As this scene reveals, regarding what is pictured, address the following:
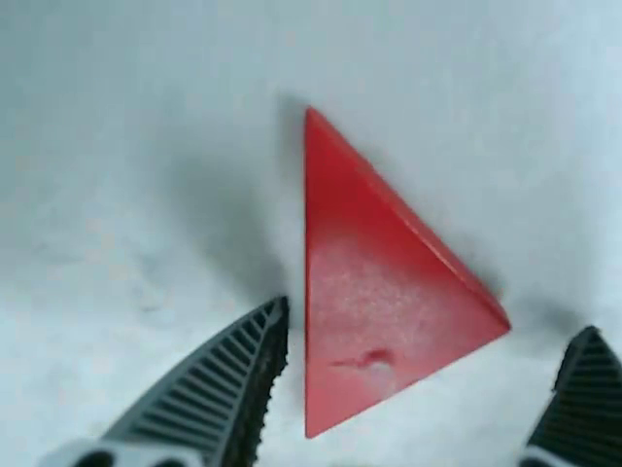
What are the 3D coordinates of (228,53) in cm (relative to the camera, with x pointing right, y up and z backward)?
(-1.6, 3.4, -8.3)

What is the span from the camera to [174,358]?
12.6 cm

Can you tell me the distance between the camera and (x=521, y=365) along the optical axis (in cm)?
11.5

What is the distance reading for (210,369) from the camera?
0.092 metres

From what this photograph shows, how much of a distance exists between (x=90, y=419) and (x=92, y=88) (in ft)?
0.360

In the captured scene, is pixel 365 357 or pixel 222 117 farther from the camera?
pixel 365 357

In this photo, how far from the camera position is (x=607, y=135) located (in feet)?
0.274

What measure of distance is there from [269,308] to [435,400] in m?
0.055

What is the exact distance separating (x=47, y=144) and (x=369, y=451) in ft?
0.407

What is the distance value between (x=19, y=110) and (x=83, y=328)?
61mm

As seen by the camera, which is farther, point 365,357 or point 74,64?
point 365,357

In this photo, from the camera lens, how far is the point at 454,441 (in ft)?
0.435

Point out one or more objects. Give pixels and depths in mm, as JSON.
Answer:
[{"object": "red triangle", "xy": [379, 293], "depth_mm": 104}]

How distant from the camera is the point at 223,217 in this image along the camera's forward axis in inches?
3.95

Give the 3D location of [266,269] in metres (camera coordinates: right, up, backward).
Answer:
(-0.011, -0.008, -0.107)

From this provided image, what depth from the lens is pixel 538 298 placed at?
0.339 feet

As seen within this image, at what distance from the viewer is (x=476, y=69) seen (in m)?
0.080
